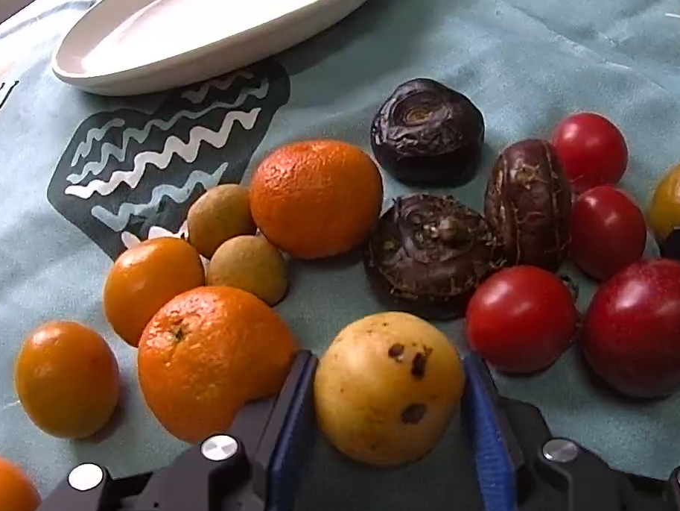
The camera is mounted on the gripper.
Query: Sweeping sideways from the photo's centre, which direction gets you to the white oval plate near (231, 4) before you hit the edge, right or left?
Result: left
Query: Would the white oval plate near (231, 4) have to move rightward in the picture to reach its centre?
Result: yes
